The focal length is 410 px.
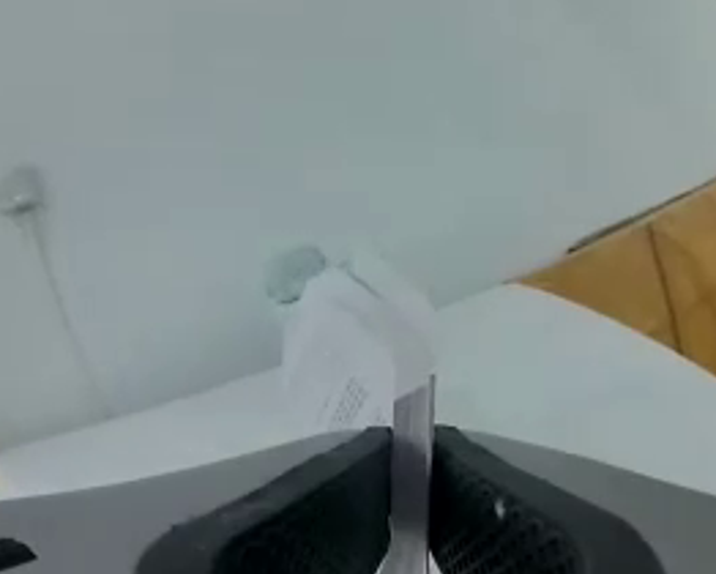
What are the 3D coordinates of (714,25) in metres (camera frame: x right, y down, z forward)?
(1.013, -0.732, 0.777)

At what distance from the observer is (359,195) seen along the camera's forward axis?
794mm

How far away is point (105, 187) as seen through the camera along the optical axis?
2.492ft

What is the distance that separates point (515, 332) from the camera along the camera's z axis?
47.6cm

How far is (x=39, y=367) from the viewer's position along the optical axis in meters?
0.809

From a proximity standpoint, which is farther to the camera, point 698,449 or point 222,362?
point 222,362

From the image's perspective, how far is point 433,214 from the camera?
81.0 centimetres

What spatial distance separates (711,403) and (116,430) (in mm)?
820

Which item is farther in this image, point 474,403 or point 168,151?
point 168,151

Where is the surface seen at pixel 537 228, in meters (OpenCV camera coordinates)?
(0.386, -0.123, 0.830)

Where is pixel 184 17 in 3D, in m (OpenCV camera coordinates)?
(-0.366, -0.529, 0.709)

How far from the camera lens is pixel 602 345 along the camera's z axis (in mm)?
359

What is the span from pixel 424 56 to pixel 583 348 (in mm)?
664

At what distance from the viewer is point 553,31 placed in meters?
0.758

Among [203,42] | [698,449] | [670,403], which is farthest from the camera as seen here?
[203,42]

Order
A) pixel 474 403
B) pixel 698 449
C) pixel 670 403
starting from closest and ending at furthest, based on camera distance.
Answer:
pixel 698 449 → pixel 670 403 → pixel 474 403

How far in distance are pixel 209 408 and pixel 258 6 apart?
2.459ft

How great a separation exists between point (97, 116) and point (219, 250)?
14.88 inches

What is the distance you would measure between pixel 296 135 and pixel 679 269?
35.19 inches

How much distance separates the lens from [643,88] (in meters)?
0.795

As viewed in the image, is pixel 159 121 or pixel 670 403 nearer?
pixel 670 403

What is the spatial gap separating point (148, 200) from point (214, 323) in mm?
274

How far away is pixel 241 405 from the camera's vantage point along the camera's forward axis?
598 millimetres
